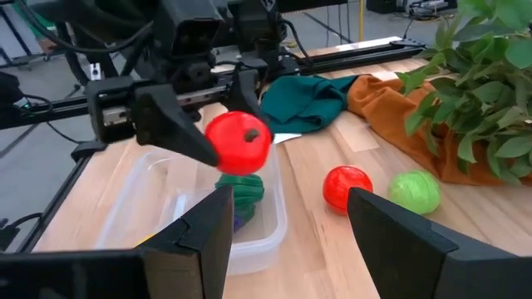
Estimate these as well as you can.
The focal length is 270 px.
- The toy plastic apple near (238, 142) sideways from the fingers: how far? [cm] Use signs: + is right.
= -3.0
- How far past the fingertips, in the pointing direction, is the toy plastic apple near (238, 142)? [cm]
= 10.8
